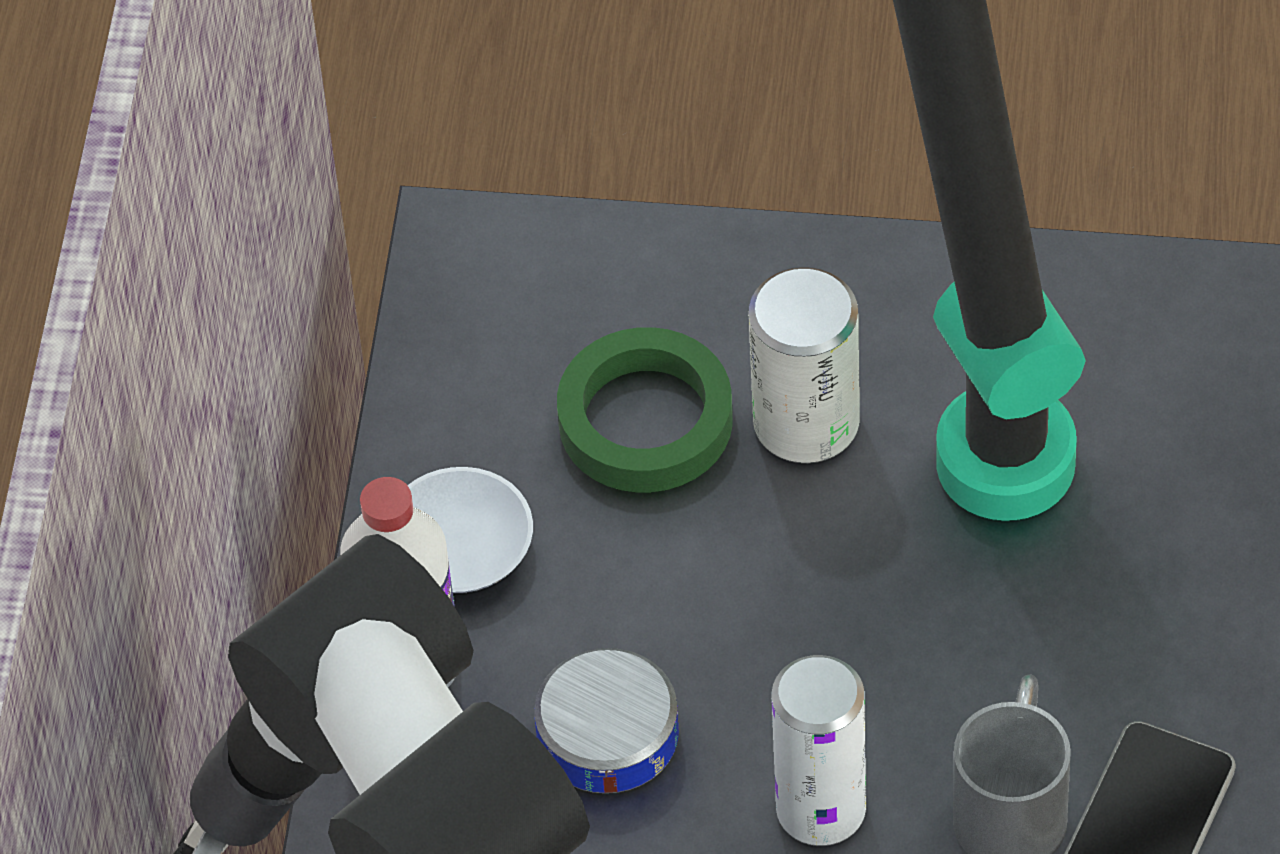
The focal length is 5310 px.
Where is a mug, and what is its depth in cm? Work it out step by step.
Location: (1011, 778)
Edge pixels: (954, 764), (1069, 764)
Apparent size = 1069 − 954 = 115 px
True size ≈ 6.7 cm
Distance from the camera = focal length × true size ÷ apparent size = 5310 × 6.7 ÷ 115 = 309.4 cm
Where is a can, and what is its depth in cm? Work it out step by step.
Location: (804, 364)
Edge pixels: (751, 366), (858, 364)
Apparent size = √((858 − 751)² + (366 − 364)²) = 107 px
True size ≈ 6.5 cm
Distance from the camera = focal length × true size ÷ apparent size = 5310 × 6.5 ÷ 107 = 322.6 cm
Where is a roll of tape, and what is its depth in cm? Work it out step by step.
Location: (637, 357)
Edge pixels: (557, 409), (731, 409)
Apparent size = 731 − 557 = 174 px
True size ≈ 10.8 cm
Distance from the camera = focal length × true size ÷ apparent size = 5310 × 10.8 ÷ 174 = 329.6 cm
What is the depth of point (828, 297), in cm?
320.2
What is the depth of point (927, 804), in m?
3.138
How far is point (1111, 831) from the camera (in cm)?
311.3
